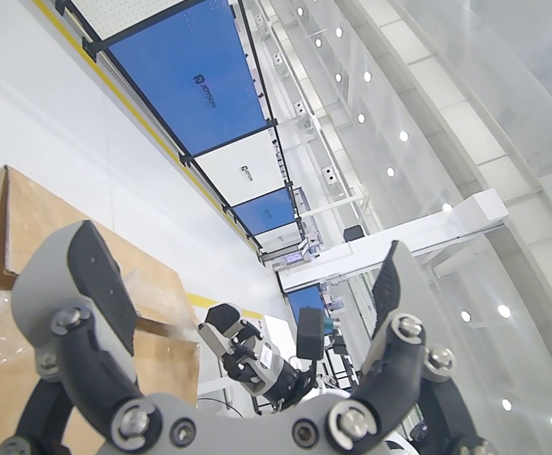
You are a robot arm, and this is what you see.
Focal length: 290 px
Between pixel [162, 92] and pixel [543, 211], which is at greater depth? Answer: It would be pixel [543, 211].
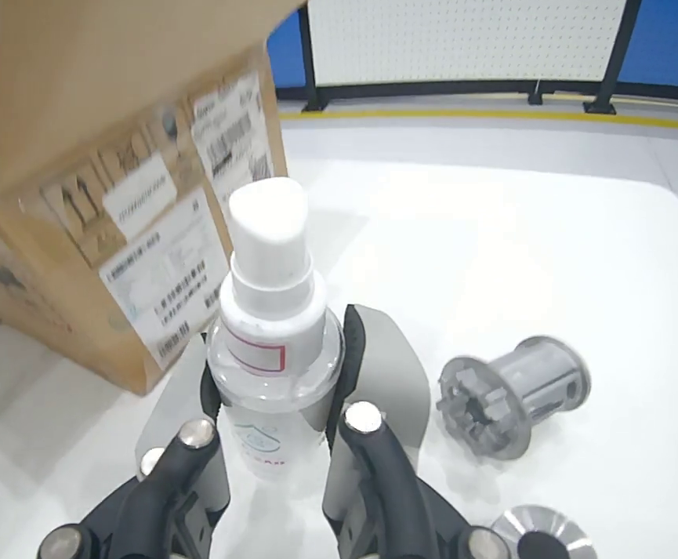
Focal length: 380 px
Between the bench seen at [506, 242] and the grey slotted drum seen at [509, 397], which is at greater depth? Answer: It would be the bench.
